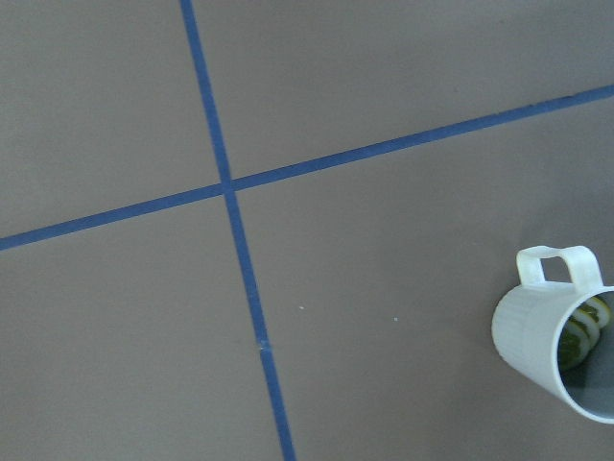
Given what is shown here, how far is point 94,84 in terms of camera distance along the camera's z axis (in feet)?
1.220

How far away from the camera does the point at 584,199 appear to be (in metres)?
0.384

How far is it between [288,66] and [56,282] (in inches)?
10.33

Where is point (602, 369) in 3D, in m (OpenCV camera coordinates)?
(0.213, 0.098, 0.321)

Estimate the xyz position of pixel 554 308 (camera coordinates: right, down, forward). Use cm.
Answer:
(16.4, 5.0, 29.6)

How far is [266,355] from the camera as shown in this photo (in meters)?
0.369

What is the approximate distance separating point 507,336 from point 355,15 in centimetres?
29.3

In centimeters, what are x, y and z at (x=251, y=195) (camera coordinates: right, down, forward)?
(-4.6, -3.2, 37.3)

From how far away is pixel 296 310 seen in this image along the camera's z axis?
371 millimetres

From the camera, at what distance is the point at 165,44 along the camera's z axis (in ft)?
1.231

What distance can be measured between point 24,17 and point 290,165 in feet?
0.838

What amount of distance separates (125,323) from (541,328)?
1.030 feet

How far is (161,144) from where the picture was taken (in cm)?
37.2

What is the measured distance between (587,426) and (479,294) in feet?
0.482

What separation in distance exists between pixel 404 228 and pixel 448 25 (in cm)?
18.0

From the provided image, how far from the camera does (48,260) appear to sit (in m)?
0.364

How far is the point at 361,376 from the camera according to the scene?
372 mm

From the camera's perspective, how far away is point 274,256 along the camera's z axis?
1.221 ft
